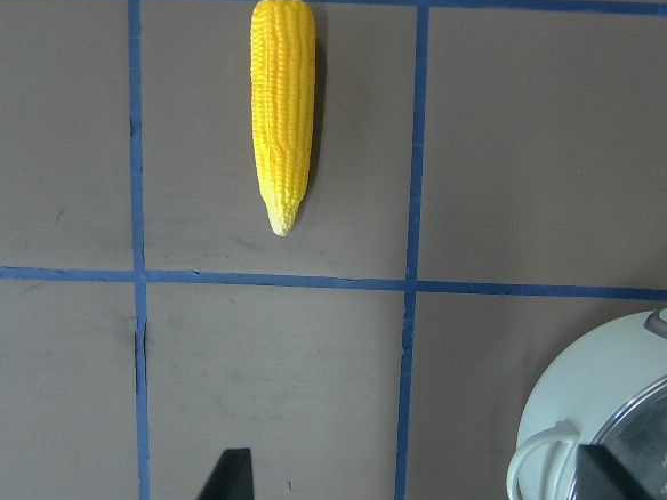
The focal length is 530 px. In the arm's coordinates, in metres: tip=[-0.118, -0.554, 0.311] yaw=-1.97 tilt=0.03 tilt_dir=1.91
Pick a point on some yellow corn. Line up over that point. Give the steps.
Yellow corn: at (282, 22)
Going straight down, the gripper lands at: (390, 290)
Offset right in the picture ~ -0.081 m
Offset up in the picture ~ 0.213 m
Picture right, in the arm's axes = (cos(yaw), sin(yaw)) = (cos(-1.97), sin(-1.97)) = (-0.389, -0.921)
Picture up, in the arm's axes = (-sin(yaw), cos(yaw)) = (0.921, -0.389)
Move = offset right * picture right + offset up * picture up = -0.081 * (-0.389, -0.921) + 0.213 * (0.921, -0.389) = (0.228, -0.008) m
New position = tip + move = (-0.118, -0.554) + (0.228, -0.008) = (0.110, -0.562) m
Distance to move = sqrt(0.228**2 + (-0.008)**2) = 0.228 m
Already lined up (within 0.02 m)? 0.228 >= 0.02, so no
